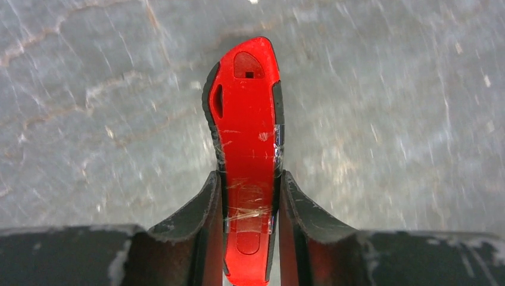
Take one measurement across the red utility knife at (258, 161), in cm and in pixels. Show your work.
Actual span ≈ 3.2 cm
Opposite edges: (218, 165), (281, 159)
Span in the image = √((281 - 218)² + (165 - 159)²) = 63 px
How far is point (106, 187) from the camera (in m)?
0.162
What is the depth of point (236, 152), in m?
0.125
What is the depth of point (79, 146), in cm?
15.4
